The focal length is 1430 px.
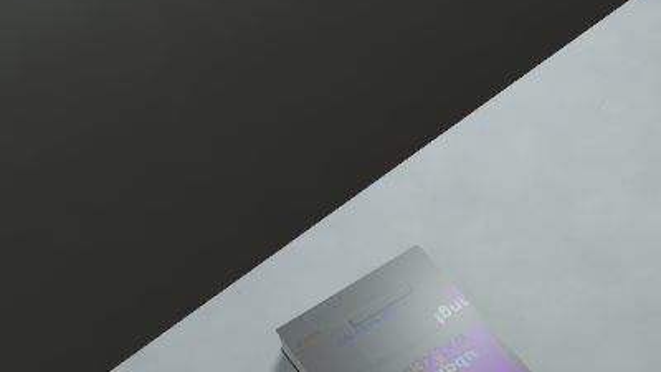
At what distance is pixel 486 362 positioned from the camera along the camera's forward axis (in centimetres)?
110.0

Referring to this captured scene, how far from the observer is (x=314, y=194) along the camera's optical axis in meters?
1.604

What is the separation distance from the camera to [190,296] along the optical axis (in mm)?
1565

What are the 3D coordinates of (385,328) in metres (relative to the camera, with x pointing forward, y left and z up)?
(1.129, -0.043, -0.112)

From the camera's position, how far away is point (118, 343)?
5.011ft

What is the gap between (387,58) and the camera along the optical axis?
1542 millimetres

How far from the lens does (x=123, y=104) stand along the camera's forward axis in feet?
4.323

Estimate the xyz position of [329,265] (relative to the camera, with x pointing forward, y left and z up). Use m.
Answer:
(1.208, 0.001, -0.067)

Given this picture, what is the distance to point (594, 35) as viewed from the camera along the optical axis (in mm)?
1341

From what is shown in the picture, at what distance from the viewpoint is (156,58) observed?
1310 mm

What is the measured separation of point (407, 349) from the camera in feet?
3.657
